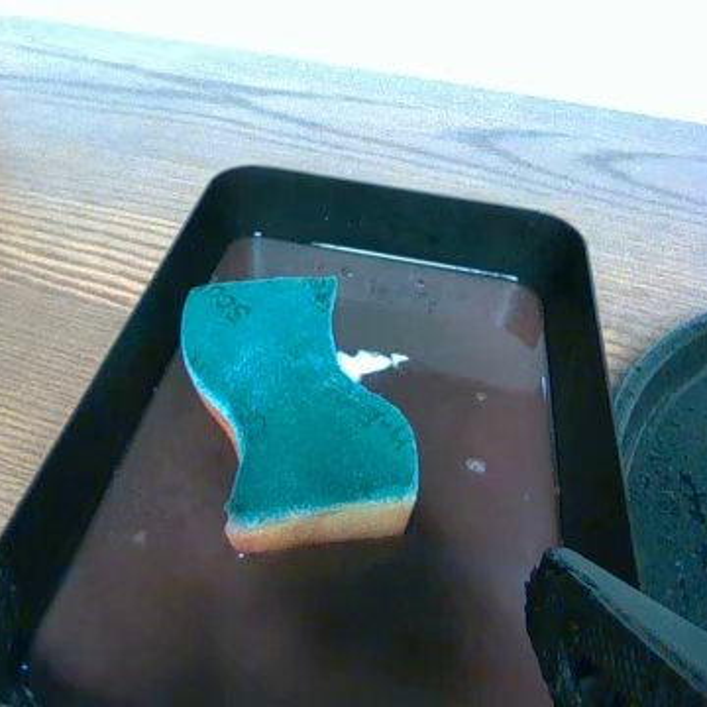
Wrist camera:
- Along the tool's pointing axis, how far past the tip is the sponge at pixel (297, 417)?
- 13.4 centimeters
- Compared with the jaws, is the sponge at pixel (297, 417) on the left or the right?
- Right
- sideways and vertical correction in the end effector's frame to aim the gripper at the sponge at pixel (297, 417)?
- 1.0 centimeters right / 5.4 centimeters down
